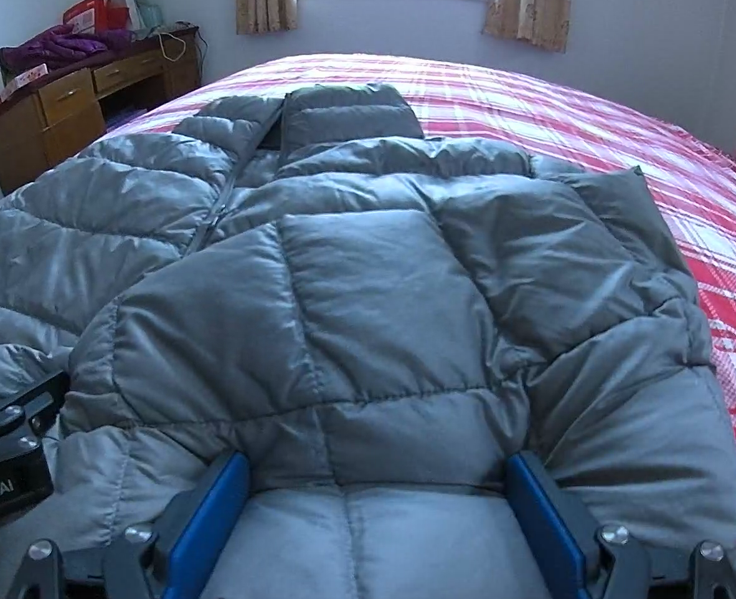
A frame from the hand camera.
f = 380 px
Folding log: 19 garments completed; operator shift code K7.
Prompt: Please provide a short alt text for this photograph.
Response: A grey quilted jacket lies spread out on a bed with a red and white plaid cover, in front of a gripper.

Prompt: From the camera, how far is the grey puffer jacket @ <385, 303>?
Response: 4 inches

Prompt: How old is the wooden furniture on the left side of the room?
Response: The photo cannot show its age.

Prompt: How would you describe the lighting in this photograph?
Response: The room is lit by fairly soft light, with the far part of the bed appearing brighter than the foreground.

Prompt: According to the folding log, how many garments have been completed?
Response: The log states that 19 garments have been completed.

